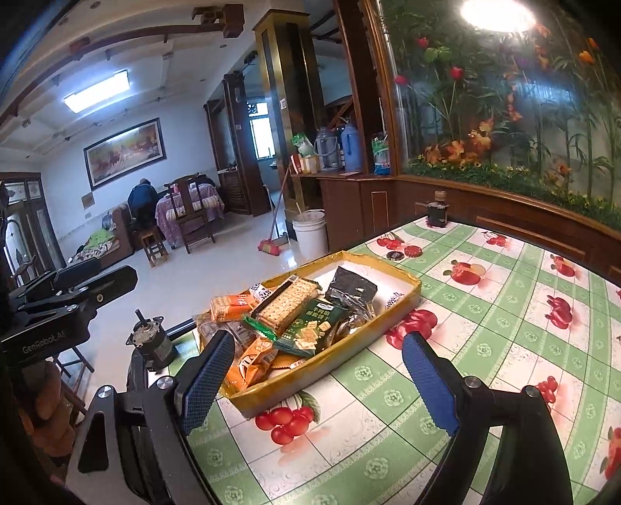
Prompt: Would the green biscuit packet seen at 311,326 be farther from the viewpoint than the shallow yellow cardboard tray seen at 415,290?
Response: No.

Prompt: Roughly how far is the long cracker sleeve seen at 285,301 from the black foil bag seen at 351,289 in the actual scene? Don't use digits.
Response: Eighty-six millimetres.

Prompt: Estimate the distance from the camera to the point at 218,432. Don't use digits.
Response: One hundred ninety-nine millimetres.

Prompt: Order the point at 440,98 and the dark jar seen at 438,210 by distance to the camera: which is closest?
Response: The dark jar seen at 438,210.

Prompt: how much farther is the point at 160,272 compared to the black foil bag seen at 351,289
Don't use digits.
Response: Two thousand one hundred fifty-five millimetres.

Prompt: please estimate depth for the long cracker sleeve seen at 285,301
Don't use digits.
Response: Two hundred ninety-eight millimetres.

